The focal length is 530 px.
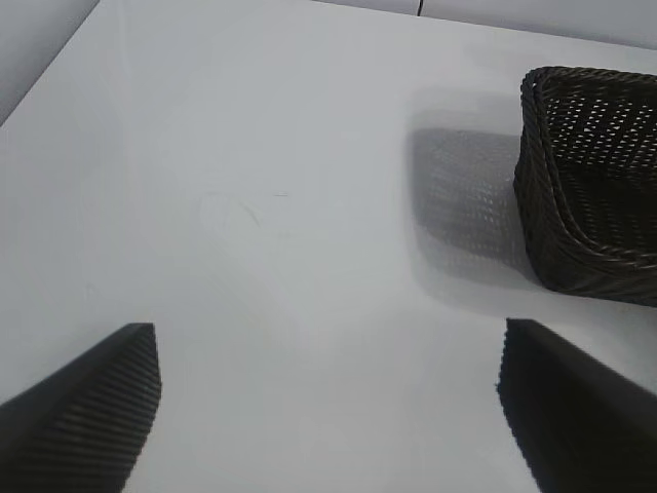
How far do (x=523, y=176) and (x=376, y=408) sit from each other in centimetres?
23.7

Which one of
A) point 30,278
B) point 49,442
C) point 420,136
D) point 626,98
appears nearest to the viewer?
point 49,442

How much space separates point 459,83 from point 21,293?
1.525 feet

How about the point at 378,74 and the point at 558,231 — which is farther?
the point at 378,74

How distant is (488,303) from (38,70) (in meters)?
0.514

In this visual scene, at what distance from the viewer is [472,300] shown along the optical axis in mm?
414

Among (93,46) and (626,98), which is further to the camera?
(93,46)

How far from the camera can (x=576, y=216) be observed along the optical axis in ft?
1.515

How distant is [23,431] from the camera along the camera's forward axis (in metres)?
0.073

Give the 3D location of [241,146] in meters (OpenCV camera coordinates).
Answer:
(-0.087, -0.081, 0.495)

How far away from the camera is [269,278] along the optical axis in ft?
1.335

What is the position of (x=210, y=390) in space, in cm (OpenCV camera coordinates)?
(-8.1, 10.3, 34.8)

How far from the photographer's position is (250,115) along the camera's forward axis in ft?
1.714

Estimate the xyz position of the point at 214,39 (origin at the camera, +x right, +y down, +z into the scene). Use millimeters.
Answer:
(-134, -215, 593)

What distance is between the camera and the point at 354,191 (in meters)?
0.474

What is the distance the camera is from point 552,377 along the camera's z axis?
103mm

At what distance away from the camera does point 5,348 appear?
13.79 inches

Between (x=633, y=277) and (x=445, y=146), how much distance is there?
0.226 m

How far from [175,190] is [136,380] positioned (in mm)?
365

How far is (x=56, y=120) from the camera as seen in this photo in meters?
0.491

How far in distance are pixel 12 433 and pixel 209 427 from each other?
11.00 inches

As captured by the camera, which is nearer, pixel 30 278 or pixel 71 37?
pixel 30 278

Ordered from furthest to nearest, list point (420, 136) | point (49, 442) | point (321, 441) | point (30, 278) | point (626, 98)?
point (420, 136) → point (626, 98) → point (30, 278) → point (321, 441) → point (49, 442)
